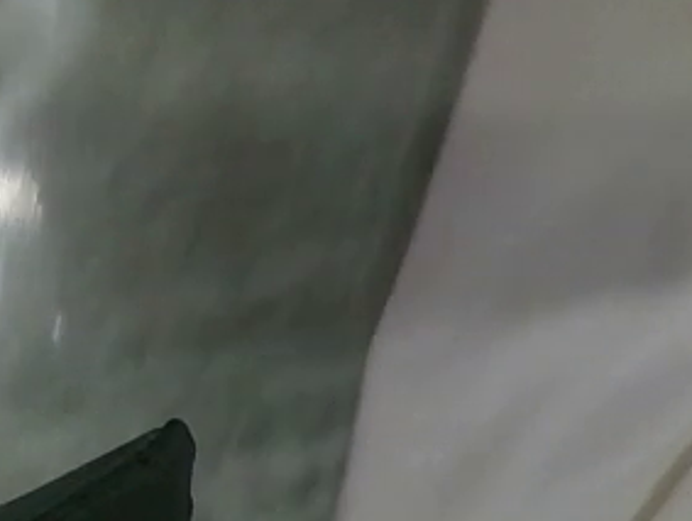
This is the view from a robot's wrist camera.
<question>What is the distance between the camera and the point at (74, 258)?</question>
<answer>The camera sees the point at (74, 258) at a depth of 18.2 centimeters.</answer>
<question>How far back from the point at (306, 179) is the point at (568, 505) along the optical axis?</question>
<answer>Taking the point at (306, 179) as the reference, the point at (568, 505) is farther away by 3.6 centimeters.</answer>
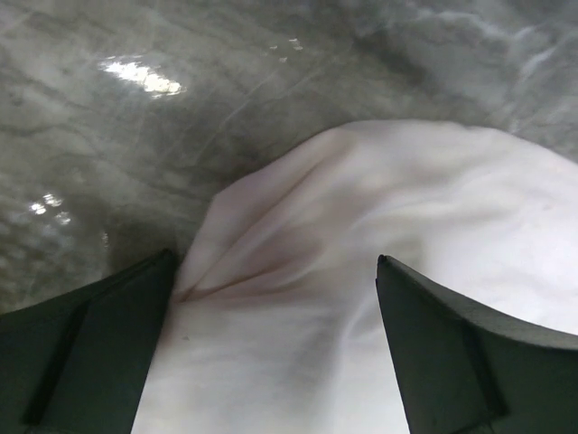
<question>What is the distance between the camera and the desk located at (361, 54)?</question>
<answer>The camera sees the desk located at (361, 54) at a depth of 15.0 centimeters.</answer>
